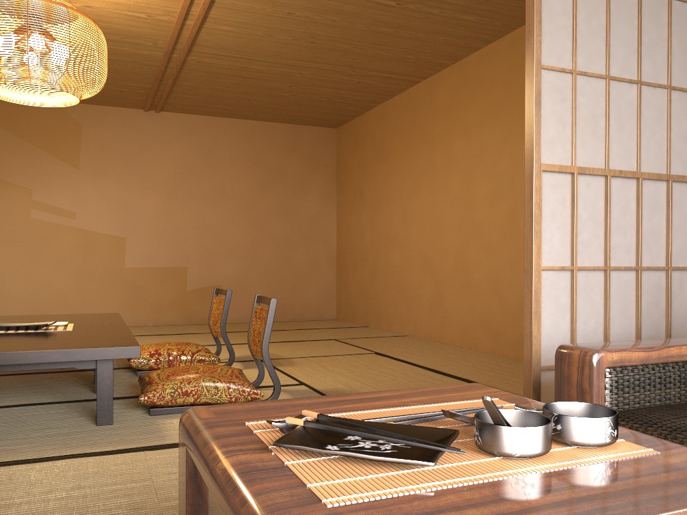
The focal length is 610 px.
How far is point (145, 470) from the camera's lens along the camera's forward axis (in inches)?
81.3

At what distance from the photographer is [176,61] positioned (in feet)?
17.5

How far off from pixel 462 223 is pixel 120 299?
13.1ft

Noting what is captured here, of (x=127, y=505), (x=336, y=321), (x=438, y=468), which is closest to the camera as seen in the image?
(x=438, y=468)

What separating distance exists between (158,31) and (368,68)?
1858 millimetres

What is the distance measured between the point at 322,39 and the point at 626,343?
13.2 feet

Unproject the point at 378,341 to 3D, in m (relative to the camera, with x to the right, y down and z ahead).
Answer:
(0.33, 0.79, 5.68)

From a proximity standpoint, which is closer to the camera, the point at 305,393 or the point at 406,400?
the point at 406,400

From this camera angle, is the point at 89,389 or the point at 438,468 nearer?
the point at 438,468

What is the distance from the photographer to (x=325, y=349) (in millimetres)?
5111

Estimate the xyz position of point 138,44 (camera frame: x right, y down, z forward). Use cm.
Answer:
(-167, -173, 496)

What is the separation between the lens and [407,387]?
11.5 feet

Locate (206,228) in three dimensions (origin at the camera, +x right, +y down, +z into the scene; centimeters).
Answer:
(-164, -35, 728)

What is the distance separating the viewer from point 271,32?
469 cm

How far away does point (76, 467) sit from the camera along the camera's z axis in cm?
210

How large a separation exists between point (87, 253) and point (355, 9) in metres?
4.20

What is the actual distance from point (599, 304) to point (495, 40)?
104 inches

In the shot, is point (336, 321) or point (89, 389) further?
point (336, 321)

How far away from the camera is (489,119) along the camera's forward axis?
4.92 metres

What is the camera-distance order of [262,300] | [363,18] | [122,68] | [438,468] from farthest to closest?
[122,68] → [363,18] → [262,300] → [438,468]

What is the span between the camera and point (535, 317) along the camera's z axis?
1754 mm

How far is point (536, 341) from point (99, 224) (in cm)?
607

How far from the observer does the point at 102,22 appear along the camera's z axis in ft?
14.8
